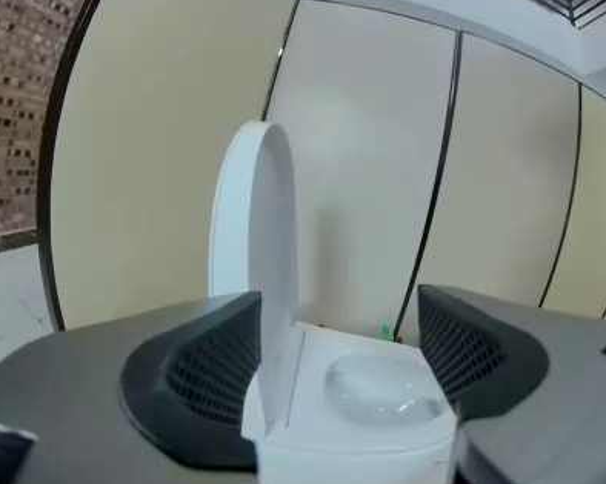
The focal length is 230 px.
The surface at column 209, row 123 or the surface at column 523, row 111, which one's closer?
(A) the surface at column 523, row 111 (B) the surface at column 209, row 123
B
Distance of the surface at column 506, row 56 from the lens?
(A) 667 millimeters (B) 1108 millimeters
A
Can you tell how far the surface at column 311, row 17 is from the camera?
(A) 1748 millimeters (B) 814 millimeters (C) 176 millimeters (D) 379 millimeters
B
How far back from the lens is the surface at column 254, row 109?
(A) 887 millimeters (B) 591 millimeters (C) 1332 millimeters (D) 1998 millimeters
A
